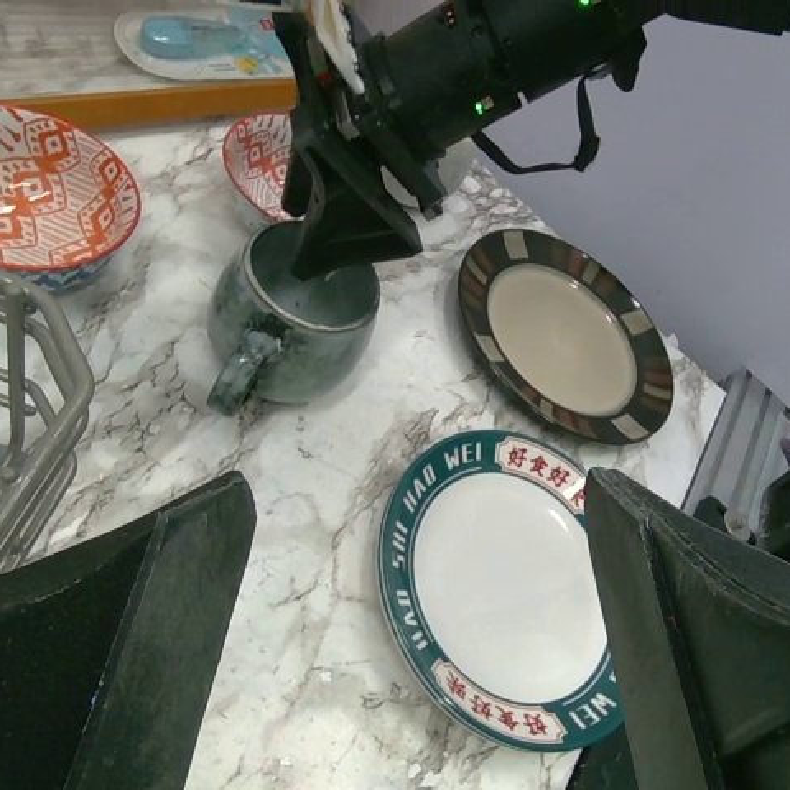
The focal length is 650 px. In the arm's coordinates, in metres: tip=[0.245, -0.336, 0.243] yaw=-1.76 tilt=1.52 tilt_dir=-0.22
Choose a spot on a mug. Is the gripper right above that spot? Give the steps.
Mug: pixel (287, 336)
Where the gripper would land: (220, 691)
Offset right in the image ≈ -0.012 m (as if seen from straight overhead; perspective puts the point's pixel right of the landing spot)
Offset up in the image ≈ 0.161 m
Image right, in the arm's axes = (cos(yaw), sin(yaw)) = (cos(-1.76), sin(-1.76)) = (-0.188, -0.982)
Image up, in the arm's axes = (-sin(yaw), cos(yaw)) = (0.982, -0.188)
Move = offset right × image right + offset up × image up = -0.012 × (-0.188, -0.982) + 0.161 × (0.982, -0.188) = (0.160, -0.018) m
New position = tip + move = (0.245, -0.336) + (0.160, -0.018) = (0.405, -0.354) m
Length of the move = √(0.160² + (-0.018)²) = 0.161 m
Lined up (within 0.02 m)? 0.161 ≥ 0.02, so no
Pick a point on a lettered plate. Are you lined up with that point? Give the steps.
Lettered plate: pixel (484, 568)
Where the gripper would land: (220, 691)
Offset right in the image ≈ 0.146 m
Offset up in the image ≈ 0.085 m
Image right, in the arm's axes = (cos(yaw), sin(yaw)) = (cos(-1.76), sin(-1.76)) = (-0.188, -0.982)
Image up, in the arm's axes = (-sin(yaw), cos(yaw)) = (0.982, -0.188)
Move = offset right × image right + offset up × image up = 0.146 × (-0.188, -0.982) + 0.085 × (0.982, -0.188) = (0.056, -0.159) m
New position = tip + move = (0.245, -0.336) + (0.056, -0.159) = (0.301, -0.495) m
Length of the move = √(0.056² + (-0.159)²) = 0.169 m
Lined up (within 0.02 m)? 0.169 ≥ 0.02, so no
